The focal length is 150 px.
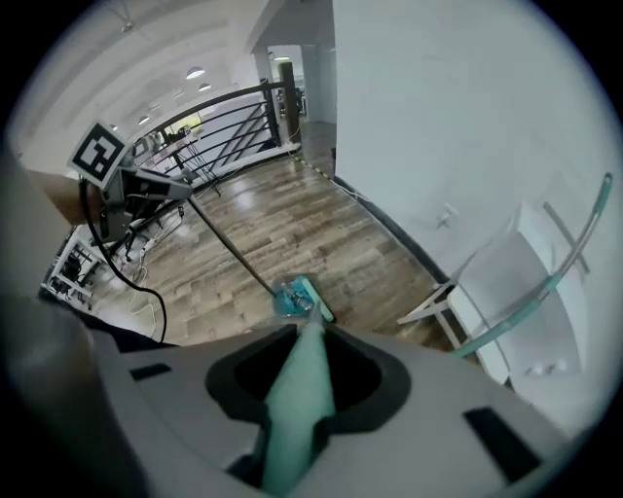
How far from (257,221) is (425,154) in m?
1.210

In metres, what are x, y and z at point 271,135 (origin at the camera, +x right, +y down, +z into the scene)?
(-0.914, -2.524, 2.681)

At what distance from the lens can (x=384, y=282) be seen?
80.2 centimetres

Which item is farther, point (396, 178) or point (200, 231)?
point (200, 231)

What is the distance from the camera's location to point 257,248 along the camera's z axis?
1004 mm

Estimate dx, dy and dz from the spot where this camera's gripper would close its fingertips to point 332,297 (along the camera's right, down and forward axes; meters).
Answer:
(0.115, 0.204, 0.674)

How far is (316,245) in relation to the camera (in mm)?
984

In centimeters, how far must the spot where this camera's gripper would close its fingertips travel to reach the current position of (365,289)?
76.8

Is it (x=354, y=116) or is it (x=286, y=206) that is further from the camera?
(x=286, y=206)

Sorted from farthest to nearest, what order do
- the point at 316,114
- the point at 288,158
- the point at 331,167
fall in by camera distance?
1. the point at 316,114
2. the point at 288,158
3. the point at 331,167

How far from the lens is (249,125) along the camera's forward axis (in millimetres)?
2331

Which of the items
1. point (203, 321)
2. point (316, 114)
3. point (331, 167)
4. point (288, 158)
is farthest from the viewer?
point (316, 114)

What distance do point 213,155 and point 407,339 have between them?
395.9cm

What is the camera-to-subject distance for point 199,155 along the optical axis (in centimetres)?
148.5

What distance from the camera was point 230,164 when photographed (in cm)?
178.8

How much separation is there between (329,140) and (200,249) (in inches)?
104.36

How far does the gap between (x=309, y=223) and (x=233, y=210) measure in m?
0.775

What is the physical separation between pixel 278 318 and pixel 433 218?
995 millimetres

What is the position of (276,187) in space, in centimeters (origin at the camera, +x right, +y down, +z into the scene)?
(-37.3, -66.0, 143.9)

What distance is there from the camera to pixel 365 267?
0.865 m

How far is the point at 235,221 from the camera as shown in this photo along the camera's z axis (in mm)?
1189

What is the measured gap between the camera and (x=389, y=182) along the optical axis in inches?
32.71

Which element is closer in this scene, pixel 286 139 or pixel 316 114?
pixel 286 139

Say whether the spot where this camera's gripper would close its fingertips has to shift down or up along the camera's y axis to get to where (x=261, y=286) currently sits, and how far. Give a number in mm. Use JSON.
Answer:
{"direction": "down", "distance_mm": 163}

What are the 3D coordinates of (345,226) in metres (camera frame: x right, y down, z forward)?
(0.240, -0.180, 1.068)

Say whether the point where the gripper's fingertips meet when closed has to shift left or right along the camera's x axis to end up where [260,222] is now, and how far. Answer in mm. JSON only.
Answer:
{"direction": "left", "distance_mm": 423}

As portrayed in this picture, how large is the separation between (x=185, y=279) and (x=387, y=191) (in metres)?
1.578
